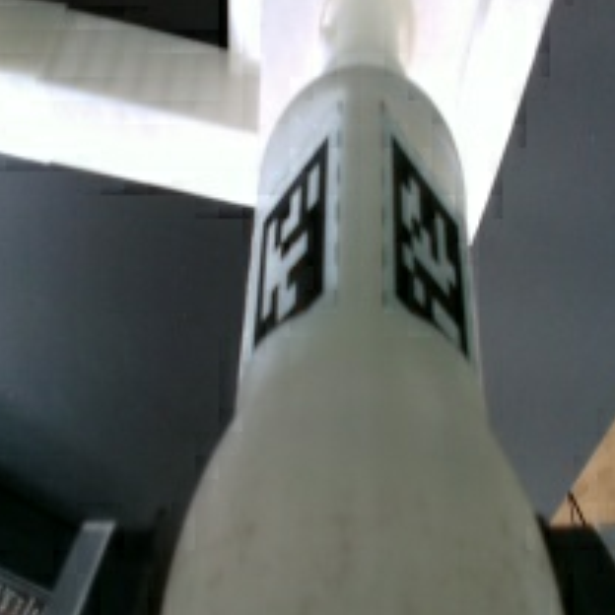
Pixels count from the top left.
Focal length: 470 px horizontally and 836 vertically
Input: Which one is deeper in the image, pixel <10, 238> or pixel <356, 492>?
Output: Pixel <10, 238>
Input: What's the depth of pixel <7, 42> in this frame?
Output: 170 millimetres
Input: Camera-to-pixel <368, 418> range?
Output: 66 millimetres
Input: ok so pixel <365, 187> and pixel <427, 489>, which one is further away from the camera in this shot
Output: Pixel <365, 187>
